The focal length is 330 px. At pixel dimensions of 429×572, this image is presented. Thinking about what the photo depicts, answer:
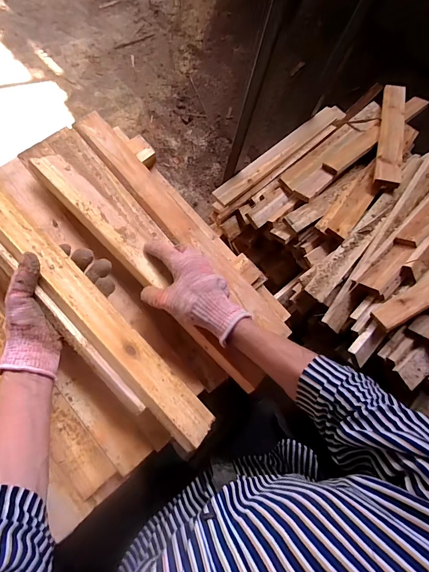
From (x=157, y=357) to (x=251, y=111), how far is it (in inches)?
21.61

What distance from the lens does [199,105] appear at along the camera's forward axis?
1729 mm

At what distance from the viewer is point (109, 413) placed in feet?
1.53

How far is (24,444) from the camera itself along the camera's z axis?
34.4 cm

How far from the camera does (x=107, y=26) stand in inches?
69.12

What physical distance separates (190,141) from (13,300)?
1464mm

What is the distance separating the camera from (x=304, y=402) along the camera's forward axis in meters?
0.38

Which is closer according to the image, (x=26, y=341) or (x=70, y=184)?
(x=26, y=341)

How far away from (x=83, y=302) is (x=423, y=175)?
2.973 feet

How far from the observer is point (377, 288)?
75.2cm

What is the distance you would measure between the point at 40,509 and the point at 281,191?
0.85 meters

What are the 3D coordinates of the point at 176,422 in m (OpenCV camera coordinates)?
(-0.045, 0.162, 0.403)

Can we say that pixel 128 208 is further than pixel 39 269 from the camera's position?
Yes

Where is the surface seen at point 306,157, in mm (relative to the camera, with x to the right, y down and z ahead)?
(274, -382, 987)

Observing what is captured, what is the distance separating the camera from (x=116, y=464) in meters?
0.45

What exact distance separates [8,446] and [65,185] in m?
0.35

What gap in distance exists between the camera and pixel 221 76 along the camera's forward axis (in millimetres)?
1797

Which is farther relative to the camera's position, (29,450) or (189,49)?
(189,49)

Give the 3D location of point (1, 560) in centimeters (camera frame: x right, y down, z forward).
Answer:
(-16.7, 21.4, 26.5)

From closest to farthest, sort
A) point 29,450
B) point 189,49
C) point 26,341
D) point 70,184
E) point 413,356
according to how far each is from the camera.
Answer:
point 29,450
point 26,341
point 70,184
point 413,356
point 189,49

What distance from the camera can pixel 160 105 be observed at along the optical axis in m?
1.67

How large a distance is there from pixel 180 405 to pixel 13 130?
1647mm

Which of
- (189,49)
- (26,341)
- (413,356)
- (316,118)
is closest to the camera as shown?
(26,341)
